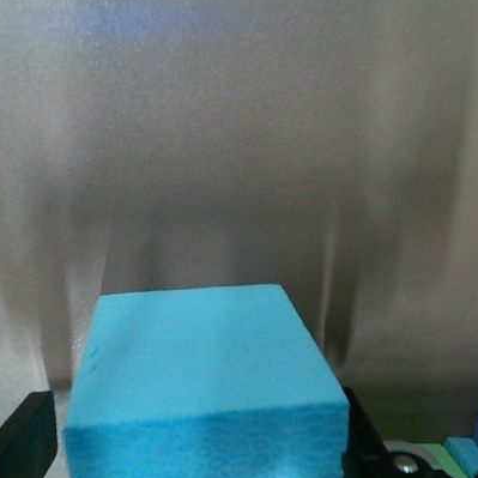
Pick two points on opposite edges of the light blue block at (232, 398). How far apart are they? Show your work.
Physical size ≈ 6.1 cm
Opposite edges: (70, 398), (345, 398)
Size in the image = 345 − 70 = 275 px
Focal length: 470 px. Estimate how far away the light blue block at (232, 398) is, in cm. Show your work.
Distance from the camera = focal length × physical size / size in the image = 470 × 6.1 / 275 = 10.4 cm
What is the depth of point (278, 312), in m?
0.138
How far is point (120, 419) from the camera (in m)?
0.095
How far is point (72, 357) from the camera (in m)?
0.154
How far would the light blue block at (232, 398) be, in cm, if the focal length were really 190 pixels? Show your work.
Distance from the camera = focal length × physical size / size in the image = 190 × 6.1 / 275 = 4.2 cm
